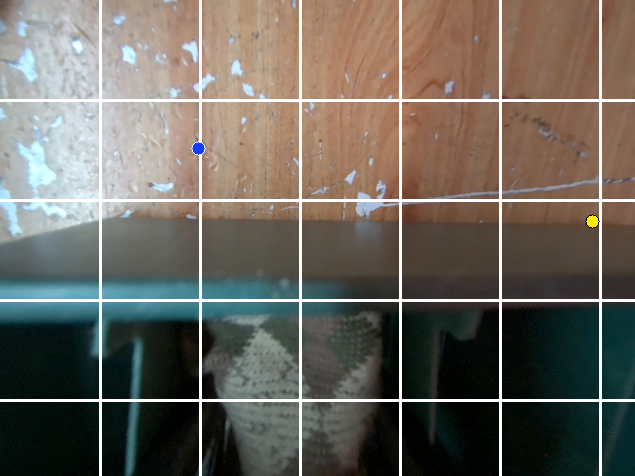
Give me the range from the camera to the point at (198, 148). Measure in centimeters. 10 centimetres.
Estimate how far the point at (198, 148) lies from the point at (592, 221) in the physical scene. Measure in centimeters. 20 centimetres.
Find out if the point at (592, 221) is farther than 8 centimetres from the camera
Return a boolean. True
